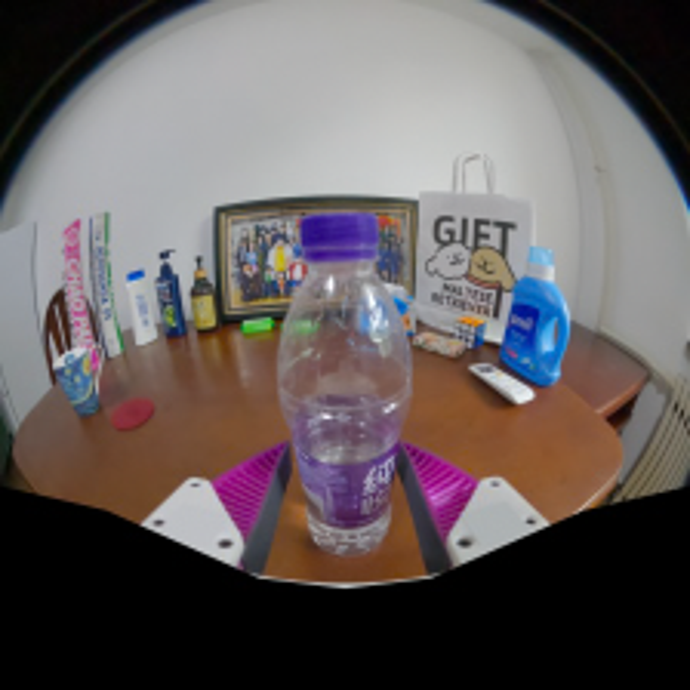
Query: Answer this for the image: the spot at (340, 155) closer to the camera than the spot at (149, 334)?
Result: no
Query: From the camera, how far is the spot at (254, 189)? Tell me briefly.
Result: Close to 26.7 in.
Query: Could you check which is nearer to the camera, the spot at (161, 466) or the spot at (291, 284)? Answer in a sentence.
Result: The spot at (161, 466) is the nearer one.
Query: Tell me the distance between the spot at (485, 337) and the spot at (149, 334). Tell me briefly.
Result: roughly 33.9 in
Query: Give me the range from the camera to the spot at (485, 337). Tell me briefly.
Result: 22.1 in.
